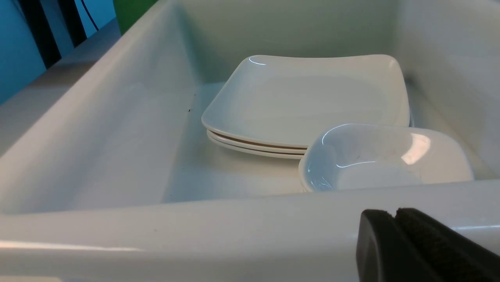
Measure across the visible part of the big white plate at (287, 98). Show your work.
Actual span ≈ 24.8 cm
Edge pixels: (212, 102), (407, 101)
Span in the image = √((407 - 212)² + (102 - 101)²) = 195 px
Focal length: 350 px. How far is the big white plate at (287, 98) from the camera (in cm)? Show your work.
Depth = focal length × actual span / span in the image = 350 × 24.8 / 195 = 44.5 cm
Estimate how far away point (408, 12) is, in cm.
51.7
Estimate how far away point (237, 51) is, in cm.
59.3
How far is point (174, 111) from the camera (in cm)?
47.5
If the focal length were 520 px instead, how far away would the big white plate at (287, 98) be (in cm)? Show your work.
Depth = focal length × actual span / span in the image = 520 × 24.8 / 195 = 66.1 cm
